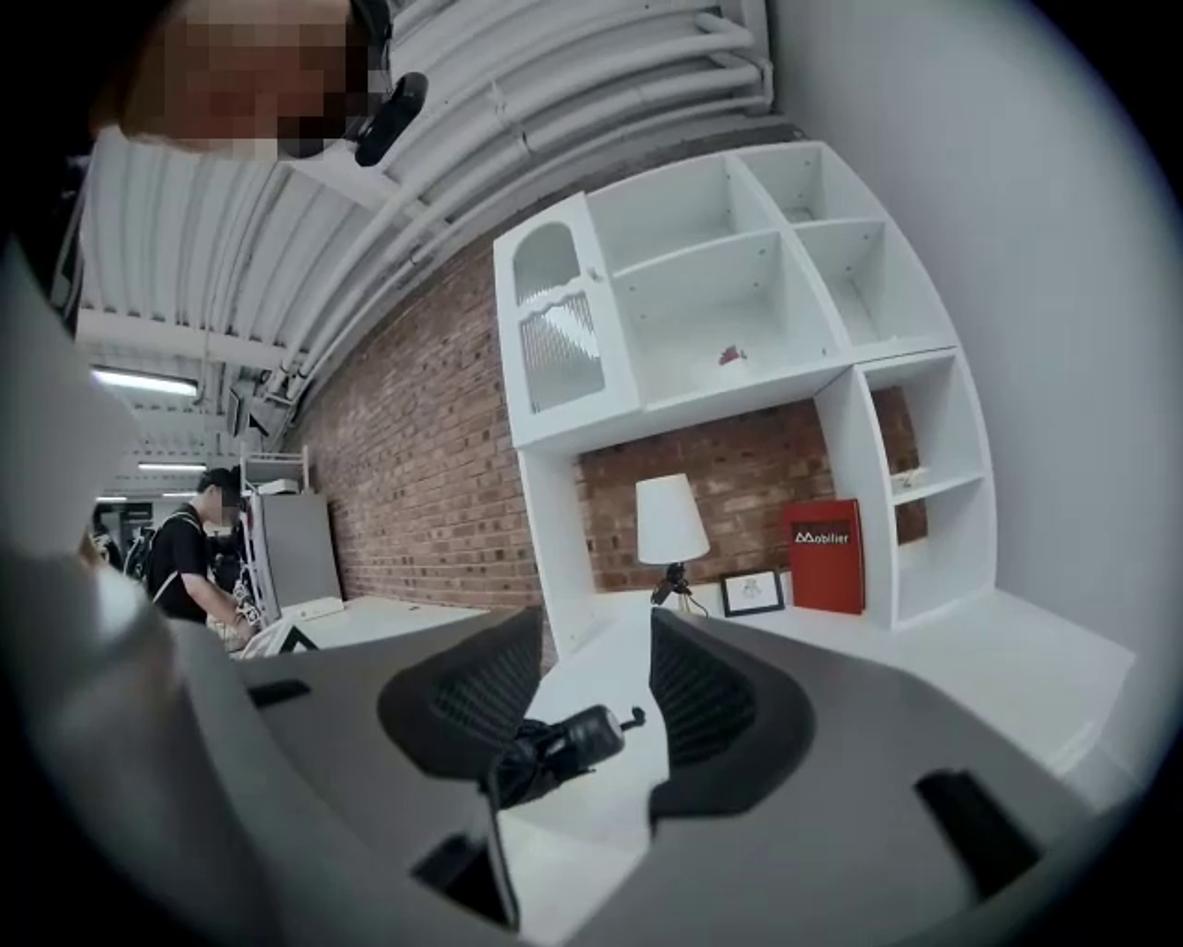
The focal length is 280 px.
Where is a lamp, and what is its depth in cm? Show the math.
Position in the image: (671, 537)
Edge pixels: (638, 543), (708, 541)
Apparent span = sqrt((708 - 638)^2 + (543 - 541)^2) = 70 px
True span ≈ 14.8 cm
Distance = focal length * true span / apparent span = 280 * 14.8 / 70 = 59.2 cm
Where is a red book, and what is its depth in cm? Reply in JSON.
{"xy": [823, 531], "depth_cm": 51.6}
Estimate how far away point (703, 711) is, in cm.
6.2
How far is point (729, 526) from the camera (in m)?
0.75
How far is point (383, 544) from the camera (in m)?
1.40
